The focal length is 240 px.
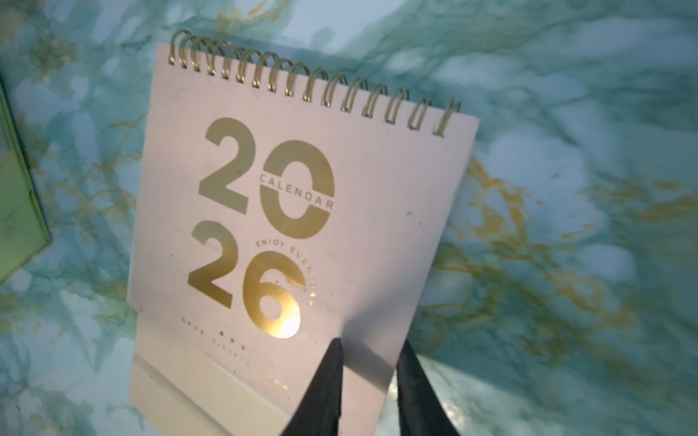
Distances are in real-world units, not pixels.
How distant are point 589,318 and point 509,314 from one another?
0.02 metres

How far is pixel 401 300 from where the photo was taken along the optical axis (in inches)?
3.48

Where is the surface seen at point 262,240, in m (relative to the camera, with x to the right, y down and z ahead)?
(-0.043, 0.011, 0.105)

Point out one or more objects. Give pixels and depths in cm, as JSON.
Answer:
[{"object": "cover", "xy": [302, 188], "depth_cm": 9.7}]

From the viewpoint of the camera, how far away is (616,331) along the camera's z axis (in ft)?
0.26

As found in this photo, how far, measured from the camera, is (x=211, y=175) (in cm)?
11.1

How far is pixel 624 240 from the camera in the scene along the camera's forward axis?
7.7cm

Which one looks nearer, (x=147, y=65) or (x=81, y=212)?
(x=147, y=65)

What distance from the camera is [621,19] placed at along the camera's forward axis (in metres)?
0.07

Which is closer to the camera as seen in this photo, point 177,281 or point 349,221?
point 349,221

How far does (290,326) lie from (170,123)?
107 millimetres

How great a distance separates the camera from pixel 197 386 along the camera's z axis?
134 millimetres

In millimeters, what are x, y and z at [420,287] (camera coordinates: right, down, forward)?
(20, 24, 86)

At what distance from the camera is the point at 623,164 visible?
0.250ft

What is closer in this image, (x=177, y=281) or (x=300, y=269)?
(x=300, y=269)

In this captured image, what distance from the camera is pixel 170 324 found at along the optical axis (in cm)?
13.4

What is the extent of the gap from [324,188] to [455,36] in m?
0.07

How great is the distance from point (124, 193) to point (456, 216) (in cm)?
19.4
